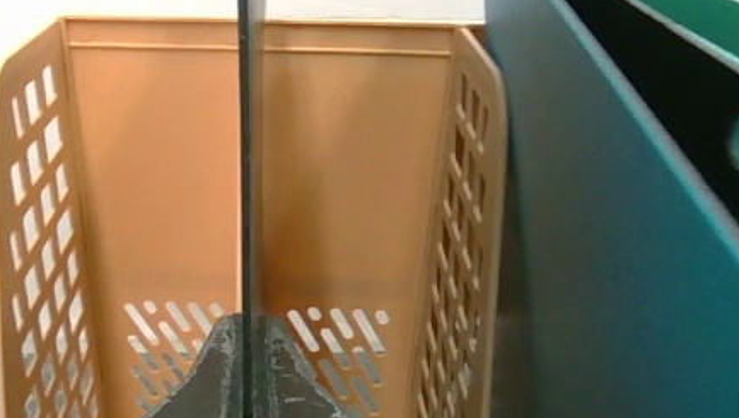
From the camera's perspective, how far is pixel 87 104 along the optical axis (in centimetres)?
29.7

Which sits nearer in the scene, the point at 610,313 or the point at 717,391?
the point at 717,391

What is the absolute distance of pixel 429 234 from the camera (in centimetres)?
33.5

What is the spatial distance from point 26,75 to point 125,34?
0.053 metres

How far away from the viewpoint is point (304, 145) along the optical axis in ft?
1.031

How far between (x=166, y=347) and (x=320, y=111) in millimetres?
142

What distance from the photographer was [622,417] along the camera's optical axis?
11.9 cm

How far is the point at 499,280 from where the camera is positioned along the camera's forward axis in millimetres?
240

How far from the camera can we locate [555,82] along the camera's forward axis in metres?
0.158

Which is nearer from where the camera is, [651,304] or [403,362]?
[651,304]

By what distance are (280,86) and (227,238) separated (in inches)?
3.07

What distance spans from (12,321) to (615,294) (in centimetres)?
19.9

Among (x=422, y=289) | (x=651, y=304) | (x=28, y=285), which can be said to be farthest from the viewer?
(x=422, y=289)

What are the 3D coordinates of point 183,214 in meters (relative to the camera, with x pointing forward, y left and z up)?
(0.327, 0.085, -0.002)

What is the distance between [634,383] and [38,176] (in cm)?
22.5

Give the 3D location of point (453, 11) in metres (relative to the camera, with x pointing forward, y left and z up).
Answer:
(0.493, -0.051, 0.127)

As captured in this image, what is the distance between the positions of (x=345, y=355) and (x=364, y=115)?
122 millimetres

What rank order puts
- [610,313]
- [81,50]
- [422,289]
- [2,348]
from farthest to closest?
[422,289], [81,50], [2,348], [610,313]

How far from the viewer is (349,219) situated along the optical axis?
33.2 centimetres

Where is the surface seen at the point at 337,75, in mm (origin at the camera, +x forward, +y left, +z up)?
(303, 14, 54)

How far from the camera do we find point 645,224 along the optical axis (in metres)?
0.104

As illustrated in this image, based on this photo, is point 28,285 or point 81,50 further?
point 81,50

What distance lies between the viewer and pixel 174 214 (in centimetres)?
32.6
